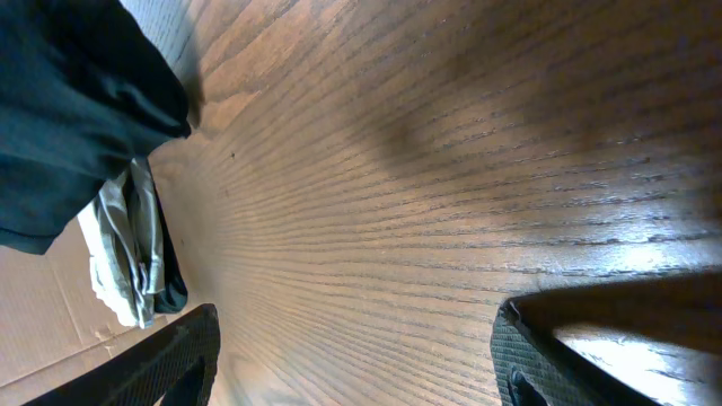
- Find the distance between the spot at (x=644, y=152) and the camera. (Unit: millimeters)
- Somewhere near 62 millimeters.
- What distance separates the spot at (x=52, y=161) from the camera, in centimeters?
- Somewhere near 22.0 centimeters.
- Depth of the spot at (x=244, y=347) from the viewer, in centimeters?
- About 33.1 centimeters.
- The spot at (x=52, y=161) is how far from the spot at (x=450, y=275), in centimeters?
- Around 24.5 centimeters, point to point.
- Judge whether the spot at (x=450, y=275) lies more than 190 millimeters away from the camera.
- Nope
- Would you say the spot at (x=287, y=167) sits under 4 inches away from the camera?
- Nope
